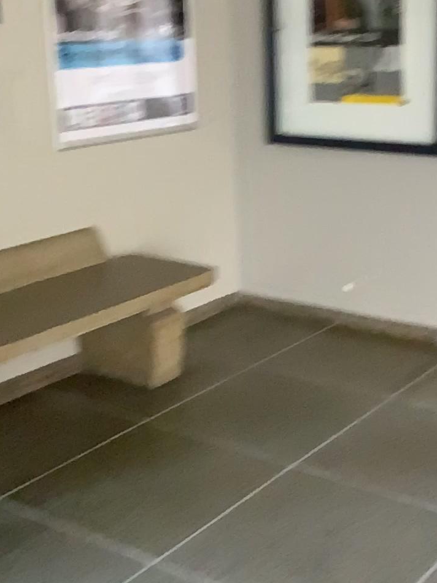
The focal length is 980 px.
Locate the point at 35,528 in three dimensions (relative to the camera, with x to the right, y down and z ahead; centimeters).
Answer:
(-54, 70, 305)

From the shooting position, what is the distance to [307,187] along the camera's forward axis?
478 cm

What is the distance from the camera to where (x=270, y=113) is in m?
4.78

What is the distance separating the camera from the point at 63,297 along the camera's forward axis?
3.77 metres

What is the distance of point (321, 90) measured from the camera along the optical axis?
15.1 ft

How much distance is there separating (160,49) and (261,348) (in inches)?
56.3

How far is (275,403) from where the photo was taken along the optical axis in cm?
385

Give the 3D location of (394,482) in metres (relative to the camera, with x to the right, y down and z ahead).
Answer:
(0.57, 0.61, 3.18)

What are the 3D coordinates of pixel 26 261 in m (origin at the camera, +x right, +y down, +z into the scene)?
(-0.75, -0.12, 3.95)

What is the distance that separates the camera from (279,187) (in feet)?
16.0

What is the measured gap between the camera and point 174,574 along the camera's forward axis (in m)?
2.77

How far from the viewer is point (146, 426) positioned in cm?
371

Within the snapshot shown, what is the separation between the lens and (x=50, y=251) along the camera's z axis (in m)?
4.04
